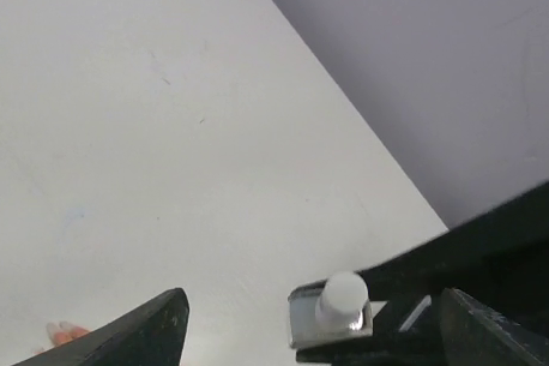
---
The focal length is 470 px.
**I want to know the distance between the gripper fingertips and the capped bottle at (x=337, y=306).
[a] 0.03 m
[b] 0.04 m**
a

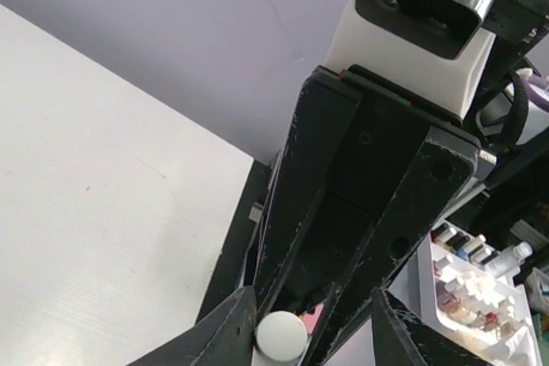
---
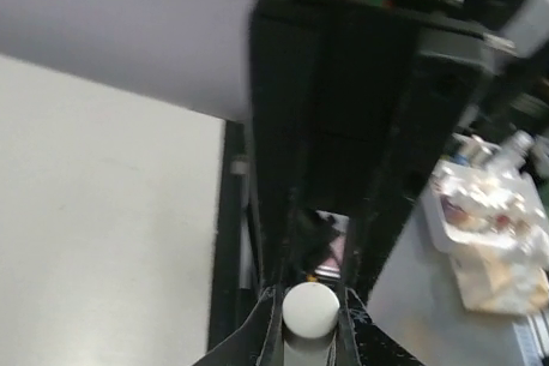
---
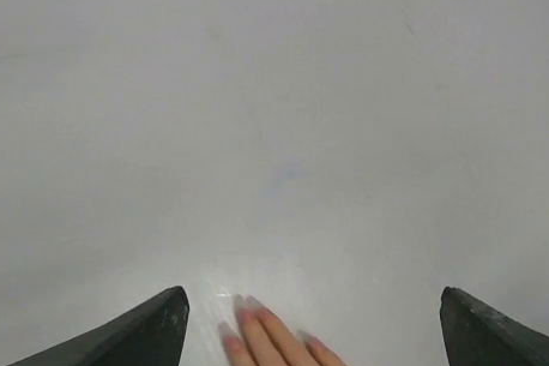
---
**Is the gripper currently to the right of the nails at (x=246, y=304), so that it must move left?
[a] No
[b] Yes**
b

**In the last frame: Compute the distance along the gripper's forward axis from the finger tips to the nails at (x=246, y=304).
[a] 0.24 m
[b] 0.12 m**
b

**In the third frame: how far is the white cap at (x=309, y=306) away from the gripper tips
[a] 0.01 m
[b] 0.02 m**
b

